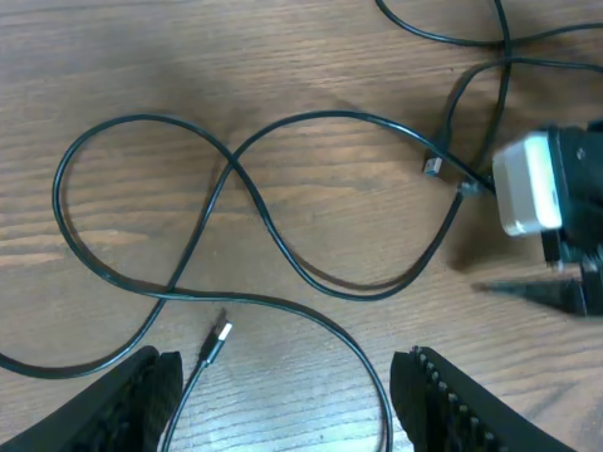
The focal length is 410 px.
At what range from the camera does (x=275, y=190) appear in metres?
0.315

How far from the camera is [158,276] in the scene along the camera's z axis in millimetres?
291

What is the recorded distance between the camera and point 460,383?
3.02 inches

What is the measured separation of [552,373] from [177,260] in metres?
0.295

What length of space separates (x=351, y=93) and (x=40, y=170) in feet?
0.817

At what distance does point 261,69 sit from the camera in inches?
13.17

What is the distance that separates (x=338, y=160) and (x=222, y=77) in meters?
0.116

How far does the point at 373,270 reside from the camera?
312 mm

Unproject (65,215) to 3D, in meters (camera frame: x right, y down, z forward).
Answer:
(-0.172, -0.008, 0.291)

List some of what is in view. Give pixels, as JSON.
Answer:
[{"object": "cables", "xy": [228, 163]}]

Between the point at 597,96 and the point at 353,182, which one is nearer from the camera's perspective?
the point at 353,182

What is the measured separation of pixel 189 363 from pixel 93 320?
0.073m

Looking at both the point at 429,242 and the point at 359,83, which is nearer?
the point at 429,242

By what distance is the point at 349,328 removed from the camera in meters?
0.301

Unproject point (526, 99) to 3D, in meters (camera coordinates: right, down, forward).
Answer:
(0.197, -0.110, 0.361)

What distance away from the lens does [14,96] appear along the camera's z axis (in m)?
0.304

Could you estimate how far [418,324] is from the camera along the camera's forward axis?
0.308m

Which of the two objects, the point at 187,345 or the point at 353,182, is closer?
the point at 187,345
